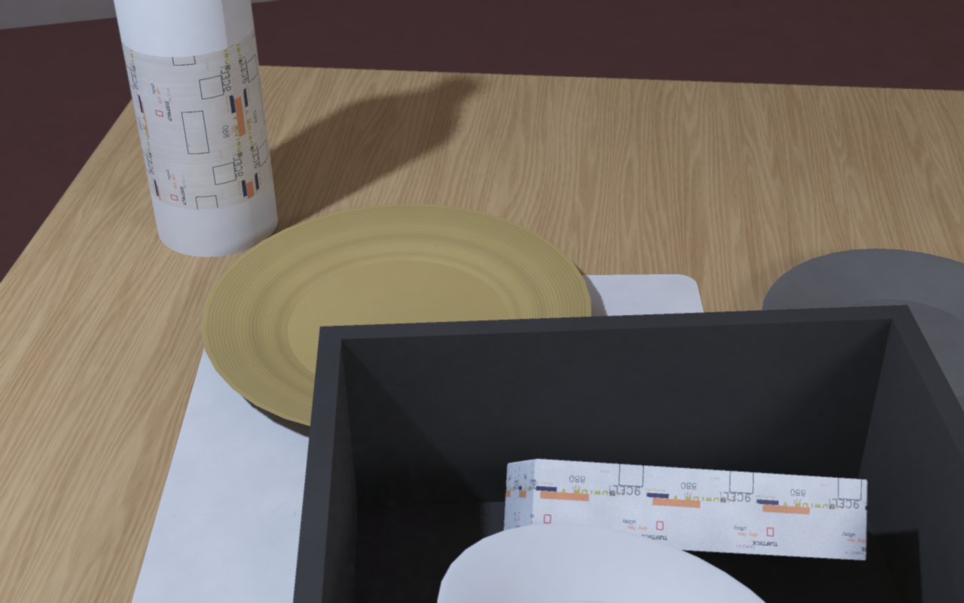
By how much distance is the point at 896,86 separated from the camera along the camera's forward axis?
3.063 m

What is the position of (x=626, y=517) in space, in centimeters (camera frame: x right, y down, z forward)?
(6.5, 9.7, 58.2)

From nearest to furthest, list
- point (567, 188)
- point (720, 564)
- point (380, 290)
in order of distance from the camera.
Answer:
1. point (720, 564)
2. point (380, 290)
3. point (567, 188)

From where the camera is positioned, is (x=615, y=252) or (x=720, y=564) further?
(x=615, y=252)

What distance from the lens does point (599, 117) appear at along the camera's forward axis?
1087mm

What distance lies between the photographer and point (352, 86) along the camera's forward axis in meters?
1.140

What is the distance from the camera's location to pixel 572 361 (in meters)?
0.659

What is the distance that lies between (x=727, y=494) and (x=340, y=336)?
0.668 ft

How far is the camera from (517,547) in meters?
0.555

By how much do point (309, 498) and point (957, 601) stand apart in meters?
0.293

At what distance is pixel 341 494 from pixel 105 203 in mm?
462

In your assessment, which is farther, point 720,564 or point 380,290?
point 380,290

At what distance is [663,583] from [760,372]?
0.494ft

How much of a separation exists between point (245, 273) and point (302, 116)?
260mm

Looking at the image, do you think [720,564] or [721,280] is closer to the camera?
[720,564]

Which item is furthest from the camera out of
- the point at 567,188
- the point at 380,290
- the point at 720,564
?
the point at 567,188

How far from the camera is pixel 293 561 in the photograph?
2.248 feet

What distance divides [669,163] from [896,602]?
456mm

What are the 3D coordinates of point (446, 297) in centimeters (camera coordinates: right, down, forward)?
(-2.4, -0.3, 87.1)

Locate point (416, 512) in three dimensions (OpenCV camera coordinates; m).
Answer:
(-0.036, 0.116, 0.709)

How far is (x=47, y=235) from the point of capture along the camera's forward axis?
949 mm

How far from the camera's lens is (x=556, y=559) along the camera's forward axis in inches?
22.07

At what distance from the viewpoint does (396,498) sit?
71.0 cm
